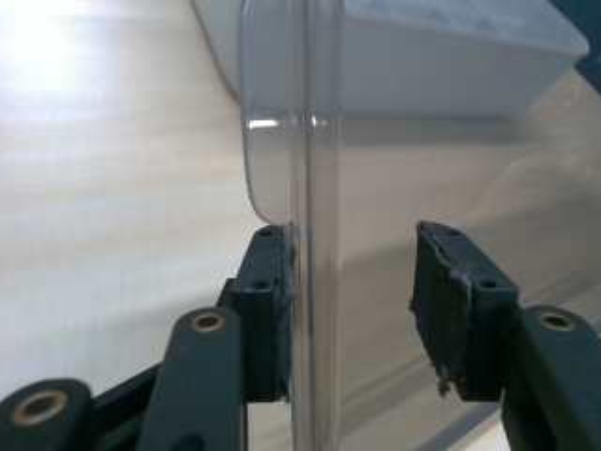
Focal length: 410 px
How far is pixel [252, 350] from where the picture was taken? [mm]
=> The depth is 73 mm.
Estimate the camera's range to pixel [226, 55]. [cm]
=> Pixel [226, 55] sits about 26.3 cm away.
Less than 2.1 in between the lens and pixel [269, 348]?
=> No.
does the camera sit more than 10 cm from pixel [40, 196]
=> Yes.
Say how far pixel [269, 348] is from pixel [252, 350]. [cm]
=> 0.3 cm or so.
